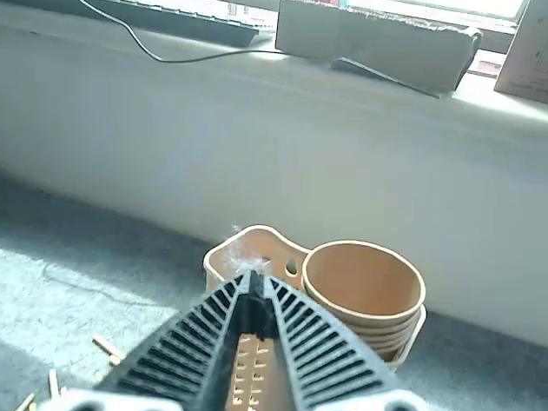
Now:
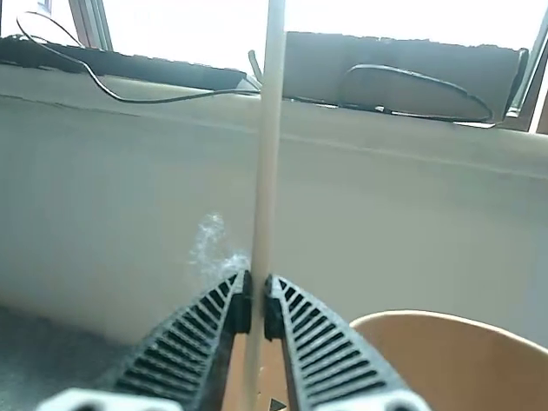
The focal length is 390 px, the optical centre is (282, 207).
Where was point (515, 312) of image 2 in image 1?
[451, 223]
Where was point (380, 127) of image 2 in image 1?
[363, 89]
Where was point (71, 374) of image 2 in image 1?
[138, 254]
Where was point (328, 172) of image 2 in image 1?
[324, 117]
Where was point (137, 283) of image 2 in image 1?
[177, 191]
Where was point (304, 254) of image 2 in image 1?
[303, 176]
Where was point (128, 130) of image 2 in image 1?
[161, 71]
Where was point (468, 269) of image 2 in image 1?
[422, 193]
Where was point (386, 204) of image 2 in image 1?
[366, 144]
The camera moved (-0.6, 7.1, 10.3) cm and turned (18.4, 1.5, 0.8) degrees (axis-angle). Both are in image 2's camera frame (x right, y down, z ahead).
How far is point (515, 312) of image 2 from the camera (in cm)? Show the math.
Match in image 1: (451, 223)
Lens distortion: small
Without the rotation = (451, 223) rotated by (-18.4, -1.5, -0.8) degrees = (451, 351)
Shift in x = 451 - 515 = -64 px
Pixels from centre = 451 - 282 = 169 px
Depth = (focal length · move right - pixels from centre · move ahead) / shift = (390 · (-0.6) - 169 · 10.3) / (-64) = (-234 - 1740.7) / (-64) = -1974.7 / (-64) = 30.9 cm
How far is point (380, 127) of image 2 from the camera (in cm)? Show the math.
Match in image 1: (363, 89)
Lens distortion: small
Without the rotation = (363, 89) rotated by (-18.4, -1.5, -0.8) degrees = (348, 217)
Shift in y = 217 - 127 = 90 px
Pixels from centre = 217 - 207 = 10 px
Depth = (focal length · move down - pixels from centre · move ahead) / shift = (390 · 7.1 - 10 · 10.3) / 90 = (2769 - 103) / 90 = 2666 / 90 = 29.6 cm
